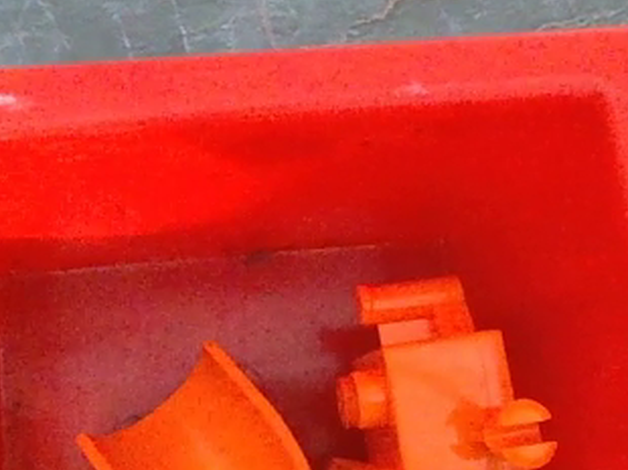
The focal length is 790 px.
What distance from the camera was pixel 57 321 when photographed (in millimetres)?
163

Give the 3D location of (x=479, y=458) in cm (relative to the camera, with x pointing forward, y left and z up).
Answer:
(12.1, -2.5, -3.4)

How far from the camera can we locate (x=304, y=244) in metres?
0.165

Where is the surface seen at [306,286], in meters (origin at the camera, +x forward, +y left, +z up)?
(0.170, 0.002, -0.011)

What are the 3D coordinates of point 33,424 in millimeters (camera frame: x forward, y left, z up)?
(159, 58, -39)

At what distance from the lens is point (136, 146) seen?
10.2cm

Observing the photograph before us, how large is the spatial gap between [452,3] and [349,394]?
0.353 feet

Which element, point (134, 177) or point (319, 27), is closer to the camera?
point (134, 177)

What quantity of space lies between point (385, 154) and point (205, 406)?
58mm

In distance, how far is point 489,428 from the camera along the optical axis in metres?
0.115

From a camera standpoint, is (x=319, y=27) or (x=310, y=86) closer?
(x=310, y=86)

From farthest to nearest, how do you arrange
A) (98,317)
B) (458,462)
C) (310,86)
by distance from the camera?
1. (98,317)
2. (458,462)
3. (310,86)

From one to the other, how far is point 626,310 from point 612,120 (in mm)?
24

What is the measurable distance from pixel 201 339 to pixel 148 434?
0.093 feet

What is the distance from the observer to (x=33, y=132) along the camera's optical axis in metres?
0.095

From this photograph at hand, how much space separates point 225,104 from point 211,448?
0.068 meters

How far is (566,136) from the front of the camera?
11.1 cm

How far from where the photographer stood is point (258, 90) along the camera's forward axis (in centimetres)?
10.0

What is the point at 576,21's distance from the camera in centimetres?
19.6

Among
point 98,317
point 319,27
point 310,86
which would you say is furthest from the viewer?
point 319,27

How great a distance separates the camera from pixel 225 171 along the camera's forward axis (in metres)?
0.117

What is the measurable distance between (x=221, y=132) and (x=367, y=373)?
4.8 cm

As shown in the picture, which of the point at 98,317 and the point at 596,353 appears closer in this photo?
the point at 596,353
